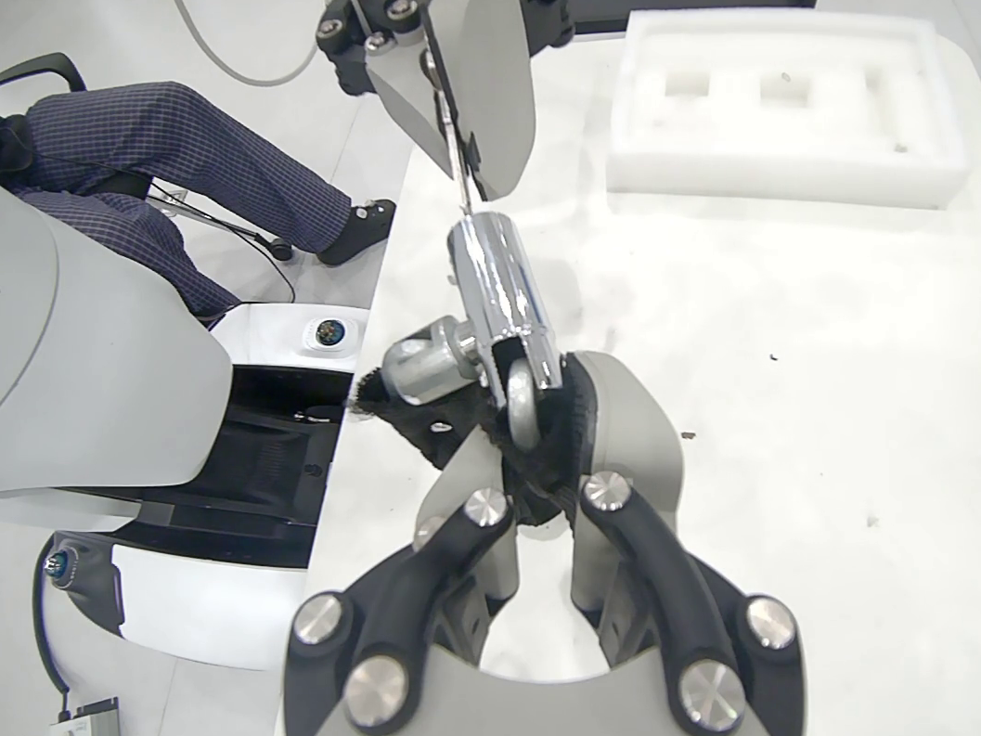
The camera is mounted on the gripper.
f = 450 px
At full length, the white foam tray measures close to thirty centimetres.
